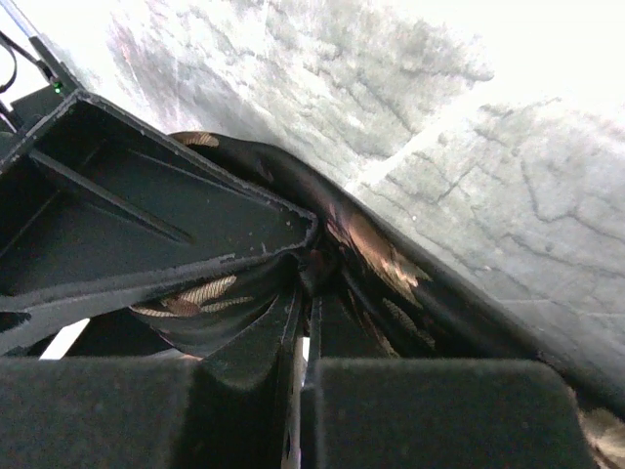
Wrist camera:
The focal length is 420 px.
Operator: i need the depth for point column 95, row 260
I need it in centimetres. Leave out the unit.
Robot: 11.8
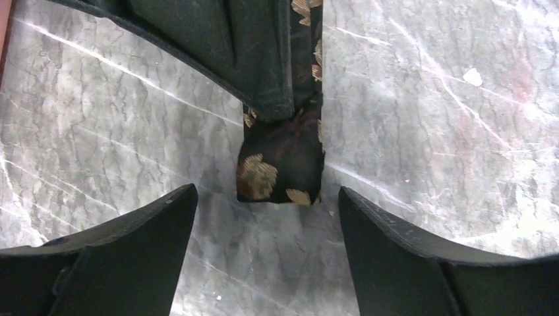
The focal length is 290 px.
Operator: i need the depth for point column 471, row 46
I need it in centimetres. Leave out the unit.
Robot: 15.9
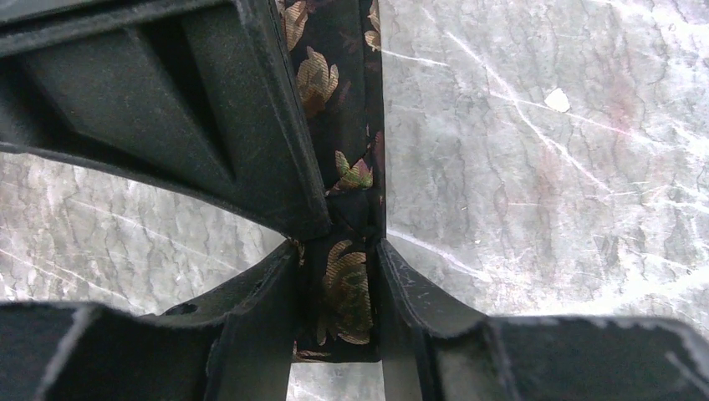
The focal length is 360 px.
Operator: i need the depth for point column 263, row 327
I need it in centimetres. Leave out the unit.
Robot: 8.6
